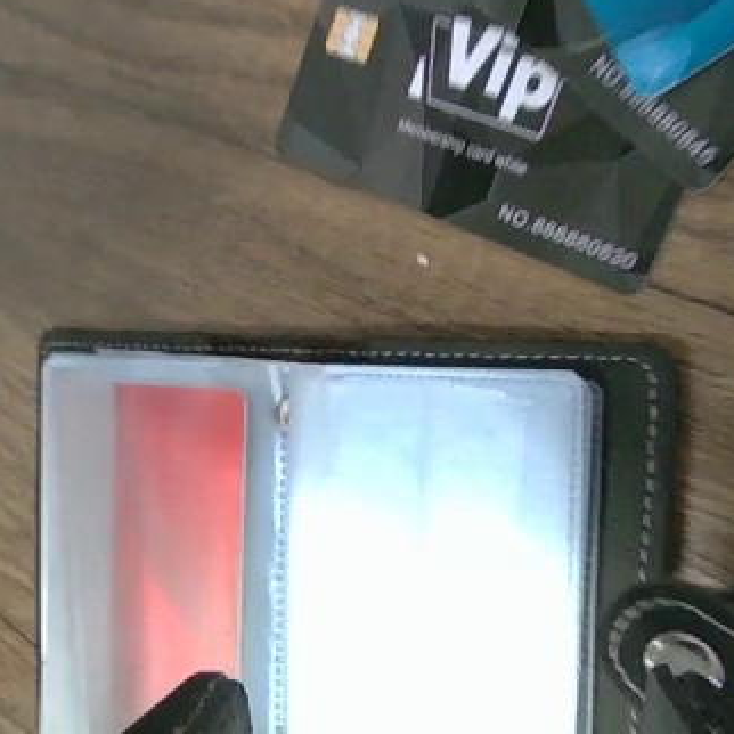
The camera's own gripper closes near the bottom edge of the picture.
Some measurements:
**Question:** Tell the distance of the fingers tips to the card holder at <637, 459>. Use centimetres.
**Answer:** 6.6cm

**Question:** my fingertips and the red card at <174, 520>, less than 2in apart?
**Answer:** no

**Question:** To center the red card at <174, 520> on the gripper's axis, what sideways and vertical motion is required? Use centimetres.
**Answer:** left by 5.9cm and down by 3.3cm

